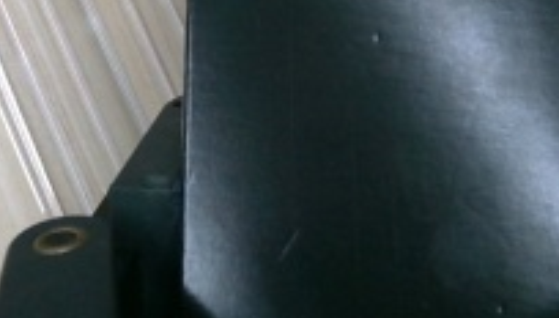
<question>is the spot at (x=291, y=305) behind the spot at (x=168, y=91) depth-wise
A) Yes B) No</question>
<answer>B</answer>
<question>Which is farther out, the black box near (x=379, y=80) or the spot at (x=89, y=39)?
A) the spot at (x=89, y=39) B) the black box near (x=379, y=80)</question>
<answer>A</answer>
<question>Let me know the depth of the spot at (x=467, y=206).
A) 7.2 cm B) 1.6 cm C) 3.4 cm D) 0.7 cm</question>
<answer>A</answer>
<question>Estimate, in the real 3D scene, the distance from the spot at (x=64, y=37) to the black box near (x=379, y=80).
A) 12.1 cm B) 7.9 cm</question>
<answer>A</answer>
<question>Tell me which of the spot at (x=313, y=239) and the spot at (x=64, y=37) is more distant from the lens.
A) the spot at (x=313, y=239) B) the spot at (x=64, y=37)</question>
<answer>B</answer>
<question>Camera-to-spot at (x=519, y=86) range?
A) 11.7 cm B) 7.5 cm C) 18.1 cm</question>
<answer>B</answer>
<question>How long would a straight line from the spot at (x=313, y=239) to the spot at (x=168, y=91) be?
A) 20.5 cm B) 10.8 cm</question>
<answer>B</answer>
